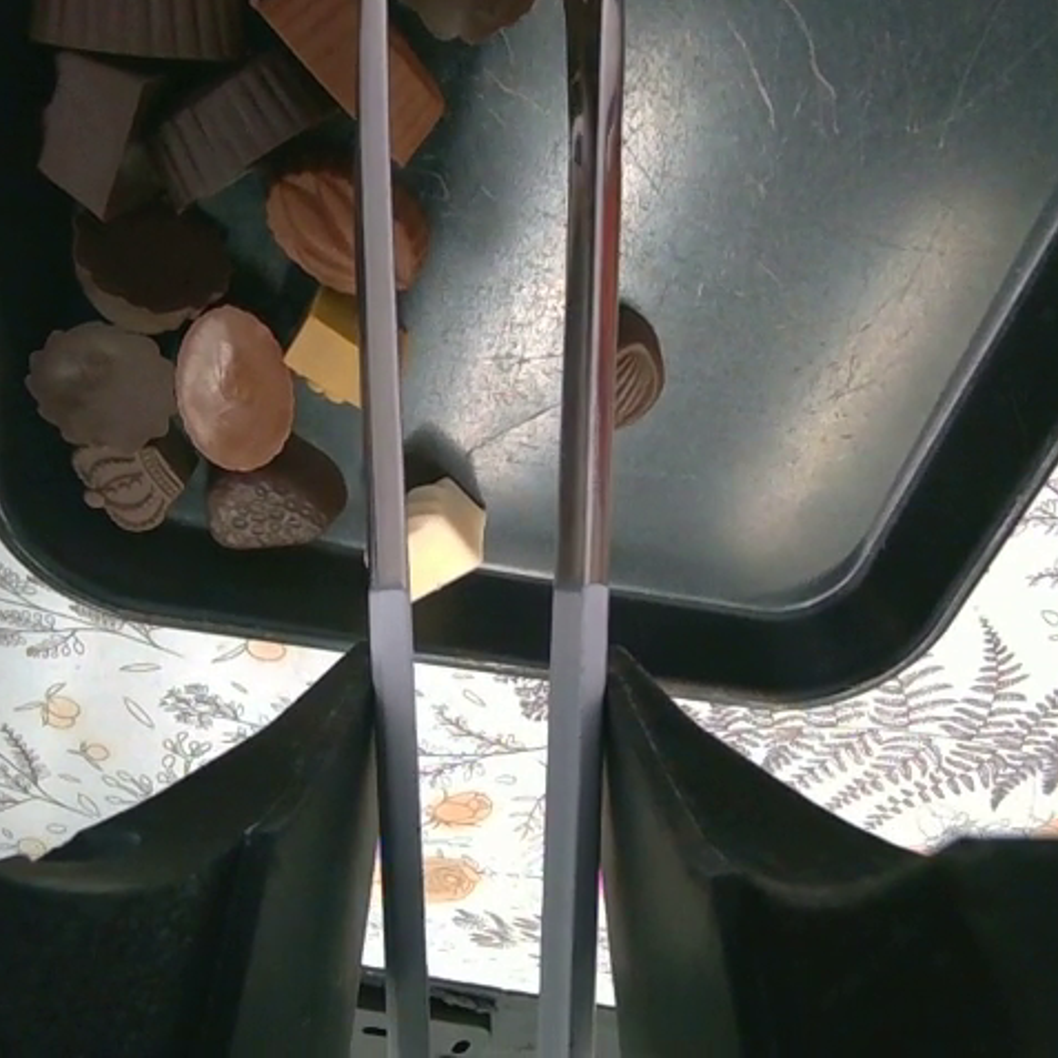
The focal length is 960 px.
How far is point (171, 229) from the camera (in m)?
0.19
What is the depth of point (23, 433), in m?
0.20
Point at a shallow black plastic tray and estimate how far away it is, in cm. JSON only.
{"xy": [937, 526], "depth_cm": 24.8}
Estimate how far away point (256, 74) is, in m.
0.17
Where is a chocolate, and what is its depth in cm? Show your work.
Location: (225, 395)
Endpoints: (235, 307), (235, 471)
Span in pixels = 471 - 307 = 164 px
Actual span ~ 3.7 cm
Distance from the camera = focal length * actual span / span in pixels = 960 * 3.7 / 164 = 21.7 cm
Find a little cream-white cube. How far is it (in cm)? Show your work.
Location: (444, 533)
Endpoints: (446, 477), (446, 584)
Span in pixels = 584 - 477 = 107 px
Actual span ~ 2.7 cm
Distance from the camera = focal length * actual span / span in pixels = 960 * 2.7 / 107 = 24.2 cm
